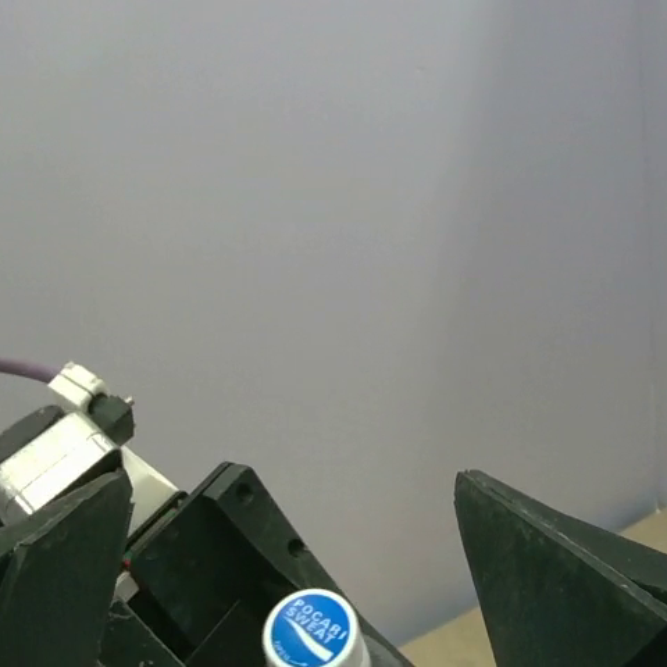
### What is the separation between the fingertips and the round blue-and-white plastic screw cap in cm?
6.7 cm

